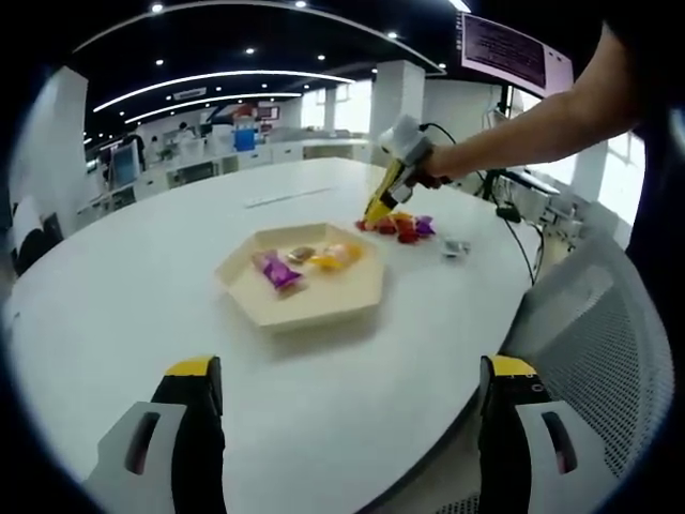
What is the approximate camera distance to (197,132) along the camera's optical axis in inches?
177.00

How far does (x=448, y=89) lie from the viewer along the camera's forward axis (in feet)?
11.455

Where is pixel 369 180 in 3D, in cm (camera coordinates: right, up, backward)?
(7.4, 30.3, -80.6)

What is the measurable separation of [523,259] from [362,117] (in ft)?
18.512

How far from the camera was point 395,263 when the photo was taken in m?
0.337

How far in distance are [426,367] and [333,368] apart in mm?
87

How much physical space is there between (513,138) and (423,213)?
310 mm

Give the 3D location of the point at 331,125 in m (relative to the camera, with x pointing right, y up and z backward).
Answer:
(-0.504, 3.673, -5.330)

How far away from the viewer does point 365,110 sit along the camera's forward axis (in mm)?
4632

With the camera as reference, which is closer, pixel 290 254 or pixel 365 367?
pixel 365 367

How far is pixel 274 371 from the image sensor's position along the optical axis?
179 mm

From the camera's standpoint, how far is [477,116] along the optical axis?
334.8 centimetres

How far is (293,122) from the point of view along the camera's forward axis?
5461 mm

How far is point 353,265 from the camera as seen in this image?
0.318 metres

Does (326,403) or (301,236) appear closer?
(326,403)

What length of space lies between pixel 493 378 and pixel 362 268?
24.8 centimetres

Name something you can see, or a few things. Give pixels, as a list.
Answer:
- tabletop (139, 278)

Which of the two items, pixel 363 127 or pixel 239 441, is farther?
pixel 363 127
